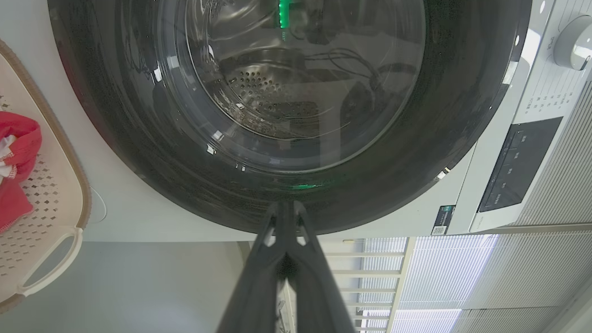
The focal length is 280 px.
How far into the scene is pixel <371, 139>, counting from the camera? 39.8 centimetres
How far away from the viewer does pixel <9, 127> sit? 31.7 centimetres
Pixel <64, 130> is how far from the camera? 39.8 centimetres
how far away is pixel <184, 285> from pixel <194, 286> 11.3 centimetres
